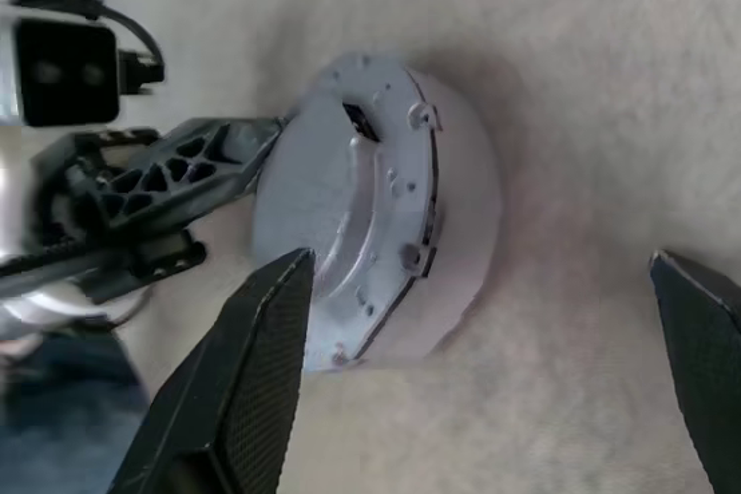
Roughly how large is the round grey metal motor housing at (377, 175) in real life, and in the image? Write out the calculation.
Physical span ≈ 7.8 cm
Edges: (377, 56), (377, 360)
Span in pixels = 360 − 56 = 304 px
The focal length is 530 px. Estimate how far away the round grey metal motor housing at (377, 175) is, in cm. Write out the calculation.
Distance from the camera = focal length × physical span ÷ span in pixels = 530 × 7.8 ÷ 304 = 13.6 cm
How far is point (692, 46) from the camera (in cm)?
11.2
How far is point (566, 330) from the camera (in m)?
0.12
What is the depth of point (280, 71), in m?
0.25
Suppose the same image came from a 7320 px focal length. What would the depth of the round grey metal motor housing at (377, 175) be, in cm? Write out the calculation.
Distance from the camera = focal length × physical span ÷ span in pixels = 7320 × 7.8 ÷ 304 = 187.8 cm
